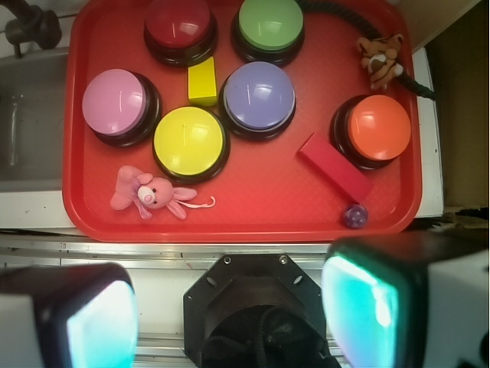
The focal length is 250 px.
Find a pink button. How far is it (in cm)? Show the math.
Location: (115, 97)
Edge pixels: (84, 117), (142, 88)
Span in pixels = √((142 - 84)² + (117 - 88)²) = 65 px
Physical span ≈ 6.8 cm
Depth = focal length · physical span / span in pixels = 250 · 6.8 / 65 = 26.2 cm
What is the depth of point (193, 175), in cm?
25.8
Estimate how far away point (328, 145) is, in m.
0.282
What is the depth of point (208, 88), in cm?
26.8
